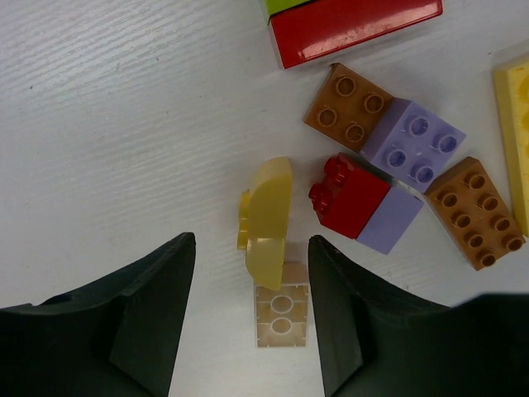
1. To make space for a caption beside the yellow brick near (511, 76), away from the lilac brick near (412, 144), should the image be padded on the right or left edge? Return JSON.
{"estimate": "right"}
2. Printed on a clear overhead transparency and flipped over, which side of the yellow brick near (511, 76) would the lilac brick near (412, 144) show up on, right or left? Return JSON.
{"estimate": "right"}
